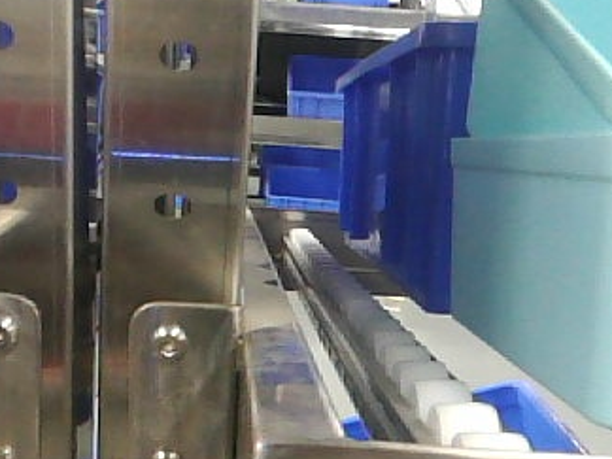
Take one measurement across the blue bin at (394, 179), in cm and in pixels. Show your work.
Actual size ≈ 16.8 cm
Edge pixels: (386, 269), (409, 34)
Size in pixels = √((409 − 386)² + (269 − 34)²) = 236 px
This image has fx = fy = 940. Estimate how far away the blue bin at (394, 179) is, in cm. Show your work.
Depth = focal length × actual size ÷ size in pixels = 940 × 16.8 ÷ 236 = 66.9 cm
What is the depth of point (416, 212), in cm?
60.3
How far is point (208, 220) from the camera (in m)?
0.307
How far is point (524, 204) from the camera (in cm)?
39.4
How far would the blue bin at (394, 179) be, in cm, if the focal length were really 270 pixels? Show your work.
Depth = focal length × actual size ÷ size in pixels = 270 × 16.8 ÷ 236 = 19.2 cm
